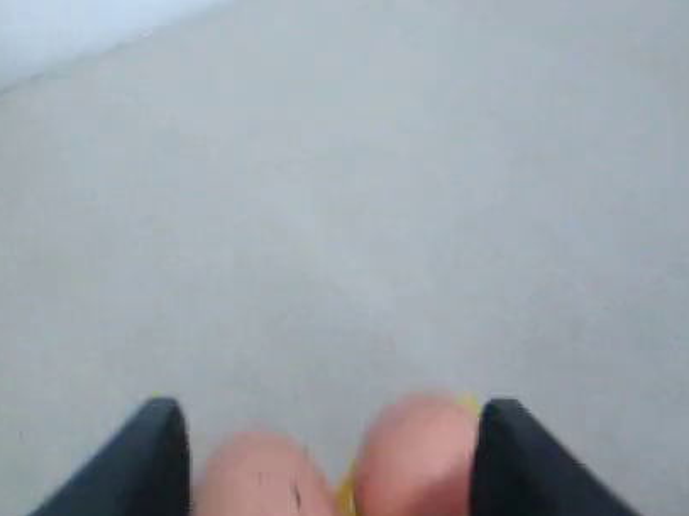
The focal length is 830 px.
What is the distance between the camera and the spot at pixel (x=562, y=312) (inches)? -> 14.6
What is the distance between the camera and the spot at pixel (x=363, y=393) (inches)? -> 14.1
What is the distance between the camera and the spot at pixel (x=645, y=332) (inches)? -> 13.9
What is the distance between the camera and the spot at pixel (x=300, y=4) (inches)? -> 28.0
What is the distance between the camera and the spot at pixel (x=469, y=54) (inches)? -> 22.7
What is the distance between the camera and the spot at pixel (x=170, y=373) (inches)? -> 15.4
